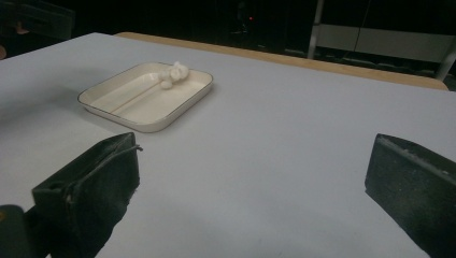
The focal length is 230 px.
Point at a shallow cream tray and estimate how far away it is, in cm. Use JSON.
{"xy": [155, 128], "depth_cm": 26.9}
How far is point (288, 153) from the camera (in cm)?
24.4
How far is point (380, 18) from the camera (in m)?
1.400
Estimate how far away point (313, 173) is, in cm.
22.0
